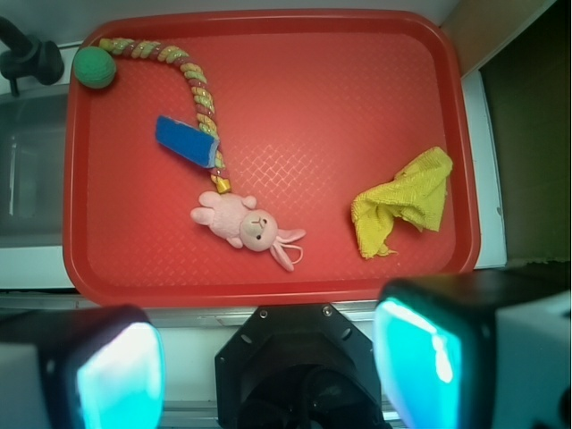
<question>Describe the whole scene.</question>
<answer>A red tray holds a green ball, a twisted multicoloured rope, a blue block, a pink plush bunny and a yellow cloth. Part of a grey sink is visible on the left. Black gripper parts and two glowing bluish fingertips show at the bottom of the view.</answer>
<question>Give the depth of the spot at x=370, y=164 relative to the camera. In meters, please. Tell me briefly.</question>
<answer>Close to 0.300 m.</answer>
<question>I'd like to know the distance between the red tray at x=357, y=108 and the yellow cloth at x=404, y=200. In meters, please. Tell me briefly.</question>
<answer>Looks like 0.118 m.</answer>
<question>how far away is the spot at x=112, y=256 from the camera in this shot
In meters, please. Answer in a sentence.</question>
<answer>I'd say 0.290 m.</answer>
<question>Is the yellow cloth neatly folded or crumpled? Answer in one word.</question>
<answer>Crumpled</answer>
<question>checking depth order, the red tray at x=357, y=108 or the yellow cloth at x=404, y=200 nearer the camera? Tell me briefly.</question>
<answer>Should be the yellow cloth.</answer>
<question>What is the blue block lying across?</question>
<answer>The blue block is lying across the twisted, multicoloured rope.</answer>
